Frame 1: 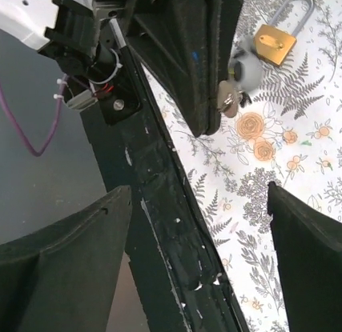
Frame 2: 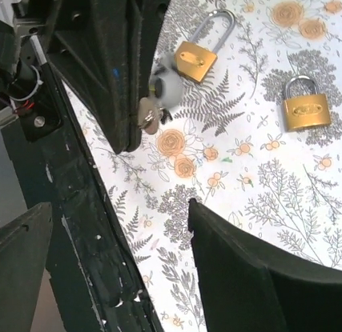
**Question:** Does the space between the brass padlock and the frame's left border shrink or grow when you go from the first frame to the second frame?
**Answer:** Shrink

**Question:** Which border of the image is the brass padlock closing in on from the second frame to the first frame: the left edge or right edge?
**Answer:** Right edge

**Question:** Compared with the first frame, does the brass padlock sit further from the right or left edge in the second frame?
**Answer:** Right

